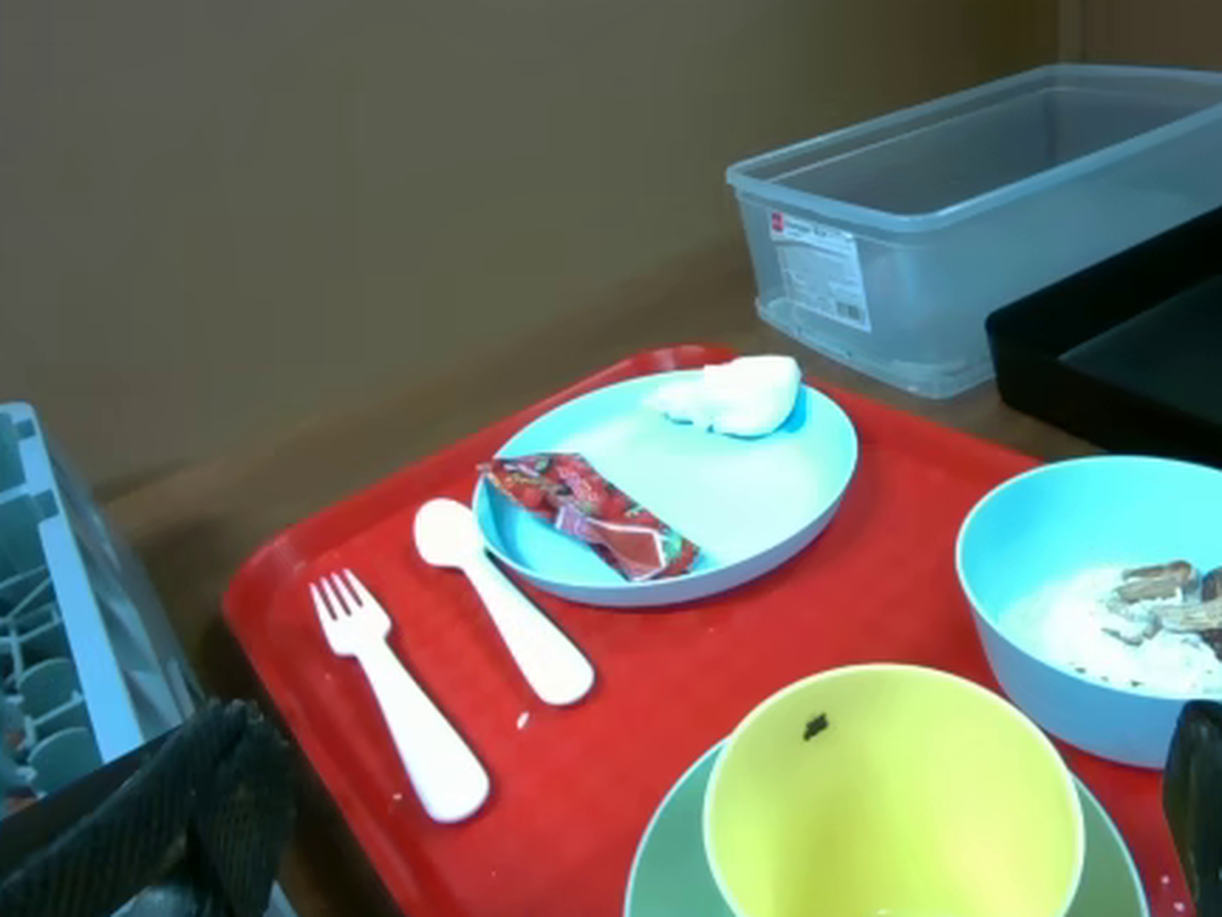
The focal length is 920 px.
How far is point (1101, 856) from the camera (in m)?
0.21
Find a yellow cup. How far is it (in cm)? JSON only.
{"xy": [892, 822], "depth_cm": 22.9}
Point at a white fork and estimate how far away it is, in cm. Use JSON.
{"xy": [448, 774], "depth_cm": 31.5}
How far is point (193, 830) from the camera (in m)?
0.08
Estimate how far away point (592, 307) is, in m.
0.69
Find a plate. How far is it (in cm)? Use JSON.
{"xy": [736, 491], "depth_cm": 44.2}
